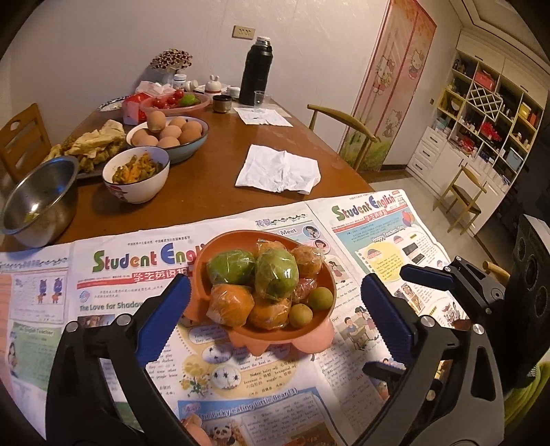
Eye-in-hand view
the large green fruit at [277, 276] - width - 1.5 in
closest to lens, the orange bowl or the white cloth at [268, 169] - The orange bowl
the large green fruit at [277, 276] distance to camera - 7.0 in
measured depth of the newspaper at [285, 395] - 6.0 in
